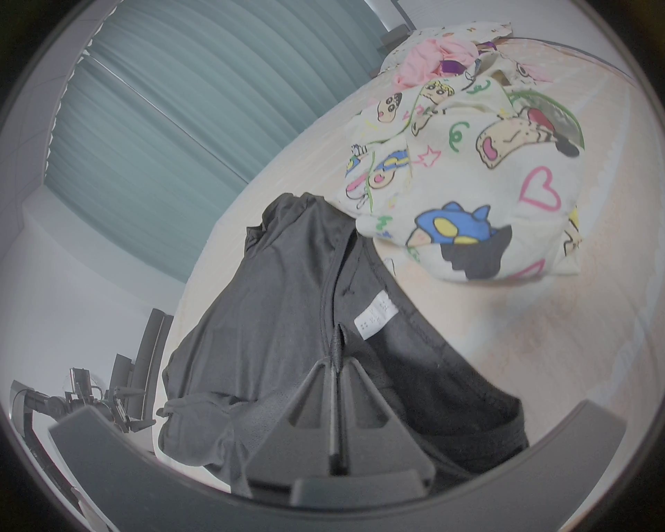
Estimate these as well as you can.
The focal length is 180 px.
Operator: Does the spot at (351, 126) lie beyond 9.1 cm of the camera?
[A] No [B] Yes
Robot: B
